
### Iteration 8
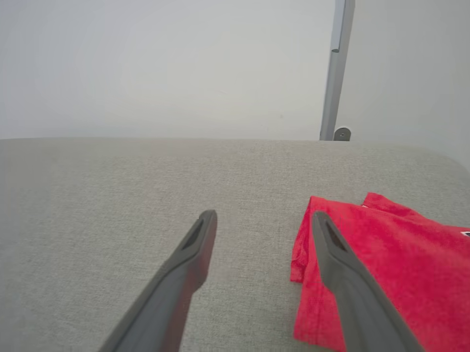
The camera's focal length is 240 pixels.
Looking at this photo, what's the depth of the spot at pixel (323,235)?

roughly 9.2 centimeters

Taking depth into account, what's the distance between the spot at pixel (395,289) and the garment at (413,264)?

roughly 2.7 centimeters

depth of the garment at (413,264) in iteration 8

roughly 19.2 centimeters

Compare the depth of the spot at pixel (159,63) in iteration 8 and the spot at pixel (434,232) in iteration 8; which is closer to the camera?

the spot at pixel (434,232) in iteration 8


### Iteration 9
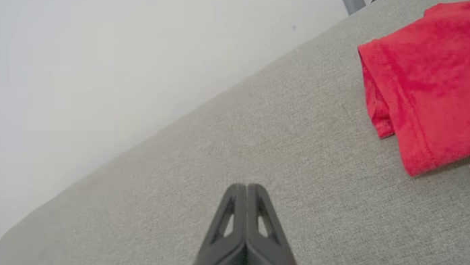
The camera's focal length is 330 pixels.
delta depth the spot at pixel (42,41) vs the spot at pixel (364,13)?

roughly 22.4 centimeters

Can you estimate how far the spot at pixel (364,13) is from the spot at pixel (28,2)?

roughly 59.5 centimeters

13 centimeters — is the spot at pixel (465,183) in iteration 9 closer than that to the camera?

no

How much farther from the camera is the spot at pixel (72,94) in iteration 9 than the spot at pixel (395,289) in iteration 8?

54.4 centimeters

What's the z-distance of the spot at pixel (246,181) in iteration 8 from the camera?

roughly 34.3 centimeters

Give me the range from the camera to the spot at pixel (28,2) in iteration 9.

roughly 62.0 centimeters

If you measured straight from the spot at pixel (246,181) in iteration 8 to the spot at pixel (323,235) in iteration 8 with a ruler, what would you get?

roughly 25.1 centimeters

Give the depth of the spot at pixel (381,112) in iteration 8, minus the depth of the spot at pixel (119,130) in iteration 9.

-17.9 centimeters

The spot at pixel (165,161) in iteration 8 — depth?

roughly 40.2 centimeters

